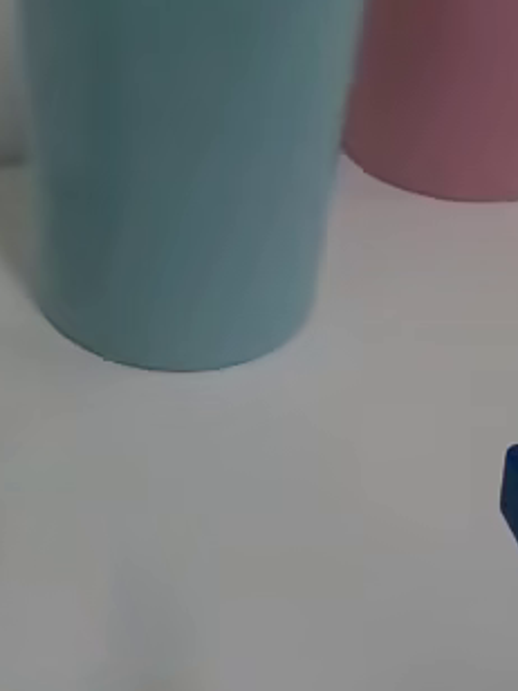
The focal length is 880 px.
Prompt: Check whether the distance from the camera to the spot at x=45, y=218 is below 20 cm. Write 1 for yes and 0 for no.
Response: 0

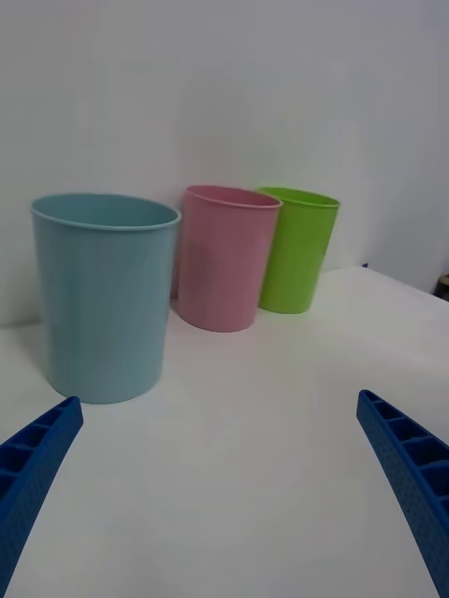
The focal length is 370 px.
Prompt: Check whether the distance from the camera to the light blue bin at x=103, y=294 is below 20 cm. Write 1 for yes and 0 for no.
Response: 0

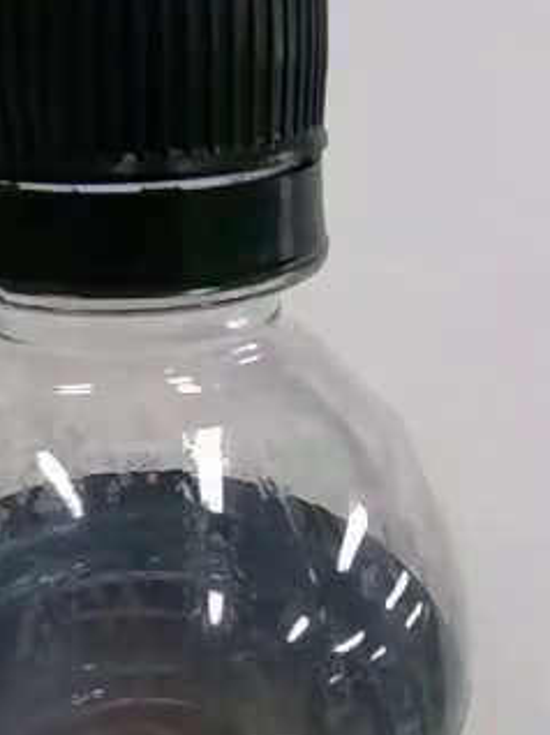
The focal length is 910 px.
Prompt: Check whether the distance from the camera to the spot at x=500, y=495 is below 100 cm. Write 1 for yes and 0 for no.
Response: 1

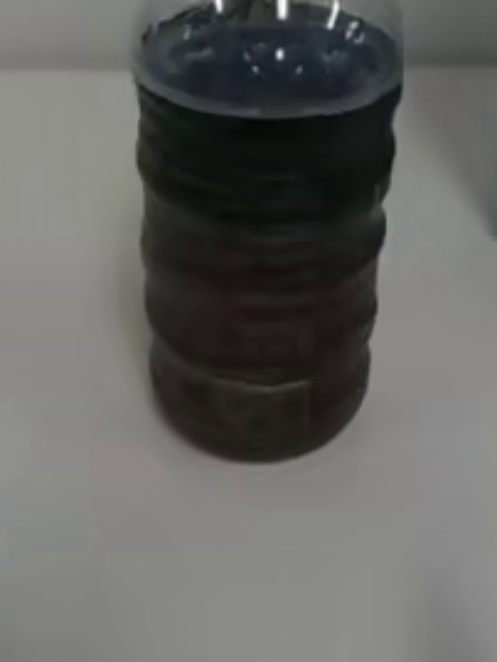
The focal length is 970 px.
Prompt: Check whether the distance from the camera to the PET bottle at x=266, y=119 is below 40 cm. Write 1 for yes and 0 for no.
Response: 1

